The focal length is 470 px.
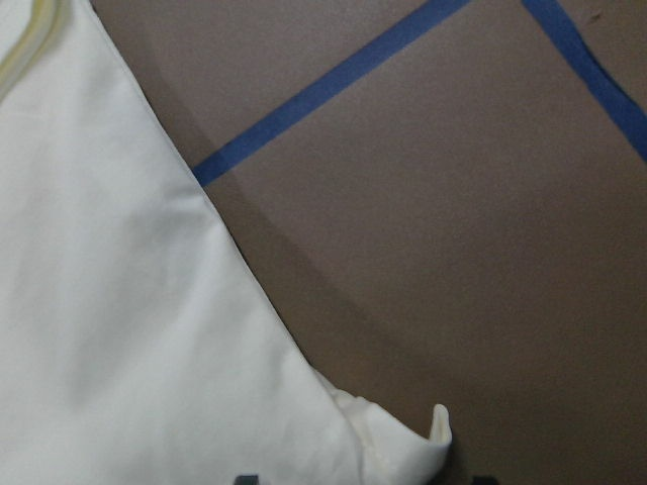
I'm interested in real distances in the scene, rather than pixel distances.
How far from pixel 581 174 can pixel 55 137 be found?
0.225 meters

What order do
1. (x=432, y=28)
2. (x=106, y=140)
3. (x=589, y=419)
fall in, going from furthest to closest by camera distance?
(x=106, y=140), (x=432, y=28), (x=589, y=419)

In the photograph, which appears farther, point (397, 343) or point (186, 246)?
point (186, 246)

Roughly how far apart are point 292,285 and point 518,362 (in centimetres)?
8.9

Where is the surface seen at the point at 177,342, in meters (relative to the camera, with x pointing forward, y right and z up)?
(0.194, -0.061, -0.042)

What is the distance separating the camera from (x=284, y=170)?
193 millimetres

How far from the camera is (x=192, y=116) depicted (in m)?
0.204

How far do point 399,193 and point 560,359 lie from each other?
8.3 centimetres

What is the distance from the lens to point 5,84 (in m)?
0.227

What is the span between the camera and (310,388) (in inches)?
7.08

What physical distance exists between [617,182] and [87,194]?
0.216m

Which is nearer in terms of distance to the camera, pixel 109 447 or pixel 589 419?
pixel 589 419

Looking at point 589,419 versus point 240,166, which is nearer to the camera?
point 589,419

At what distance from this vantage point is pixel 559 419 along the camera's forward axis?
0.164 meters

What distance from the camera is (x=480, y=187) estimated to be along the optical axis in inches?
6.88

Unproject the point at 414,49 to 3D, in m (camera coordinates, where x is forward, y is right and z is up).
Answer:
(0.184, 0.036, 0.076)

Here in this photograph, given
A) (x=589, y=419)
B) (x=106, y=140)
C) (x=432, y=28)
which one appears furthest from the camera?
(x=106, y=140)

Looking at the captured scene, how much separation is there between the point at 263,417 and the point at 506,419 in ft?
0.296

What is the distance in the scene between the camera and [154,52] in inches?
8.31

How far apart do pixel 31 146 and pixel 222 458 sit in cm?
16.7

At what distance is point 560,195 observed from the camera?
16.9 cm

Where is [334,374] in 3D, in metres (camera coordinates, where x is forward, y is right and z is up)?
(0.182, 0.004, -0.052)

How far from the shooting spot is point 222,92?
0.202 metres
